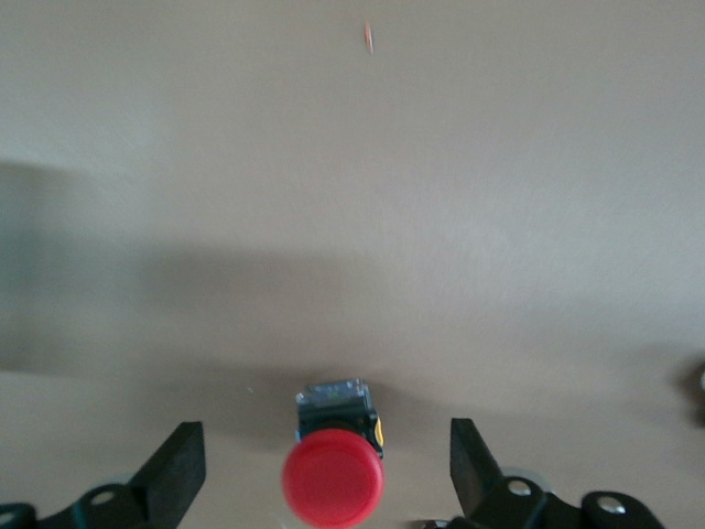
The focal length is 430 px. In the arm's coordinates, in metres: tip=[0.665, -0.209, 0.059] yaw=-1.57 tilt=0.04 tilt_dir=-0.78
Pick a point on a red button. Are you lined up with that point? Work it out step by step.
Red button: at (334, 481)
Spot straight below the gripper: (329, 430)
Gap right in the picture ~ 0.002 m
Gap up in the picture ~ -0.014 m
Picture right, in the arm's axes = (cos(yaw), sin(yaw)) = (cos(-1.57), sin(-1.57)) = (0.001, -1.000)
Picture up, in the arm's axes = (-sin(yaw), cos(yaw)) = (1.000, 0.001)
Move = gap right * picture right + gap up * picture up = 0.002 * (0.001, -1.000) + (-0.014) * (1.000, 0.001) = (-0.014, -0.002) m
New position = tip + move = (0.665, -0.209) + (-0.014, -0.002) = (0.651, -0.211) m
Distance to move = sqrt((-0.014)**2 + (-0.002)**2) = 0.014 m
Lined up (within 0.02 m)? 0.014 < 0.02, so yes
